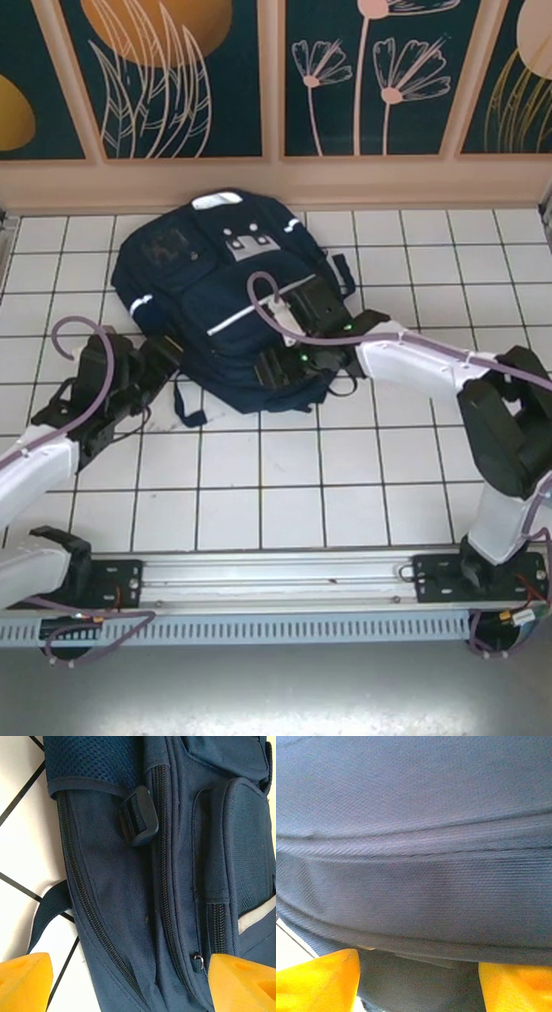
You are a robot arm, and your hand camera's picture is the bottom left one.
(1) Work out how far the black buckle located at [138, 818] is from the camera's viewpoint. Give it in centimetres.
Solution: 15.7 centimetres or so.
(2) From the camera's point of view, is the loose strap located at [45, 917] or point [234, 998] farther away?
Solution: The loose strap located at [45, 917] lies farther out.
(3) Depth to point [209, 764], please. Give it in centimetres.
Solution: 18.4 centimetres.
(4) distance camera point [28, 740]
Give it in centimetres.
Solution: Somewhere near 17.8 centimetres.
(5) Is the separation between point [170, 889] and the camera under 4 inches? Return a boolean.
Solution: False
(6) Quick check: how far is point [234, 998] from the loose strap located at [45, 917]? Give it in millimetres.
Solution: It's about 140 millimetres.
